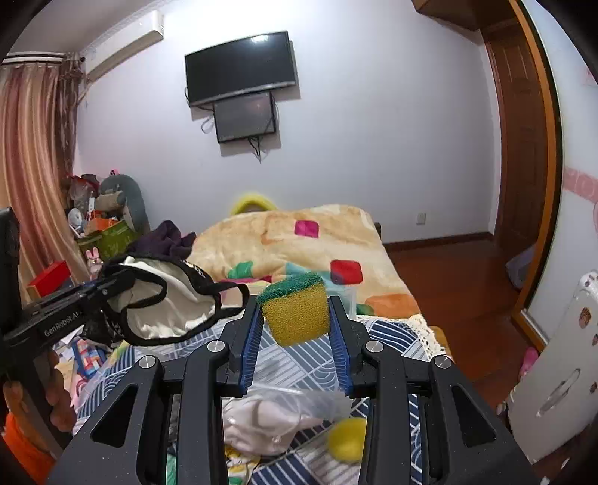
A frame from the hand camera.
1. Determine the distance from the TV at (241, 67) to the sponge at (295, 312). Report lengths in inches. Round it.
63 in
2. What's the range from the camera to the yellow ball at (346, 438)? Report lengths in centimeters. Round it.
Maybe 15 cm.
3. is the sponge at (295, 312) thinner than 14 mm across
no
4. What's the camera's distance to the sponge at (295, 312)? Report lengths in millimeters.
Depth: 107 mm.
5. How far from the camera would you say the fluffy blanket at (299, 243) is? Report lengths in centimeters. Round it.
72 cm.
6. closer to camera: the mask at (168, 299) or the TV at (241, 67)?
The mask, by the look of it.
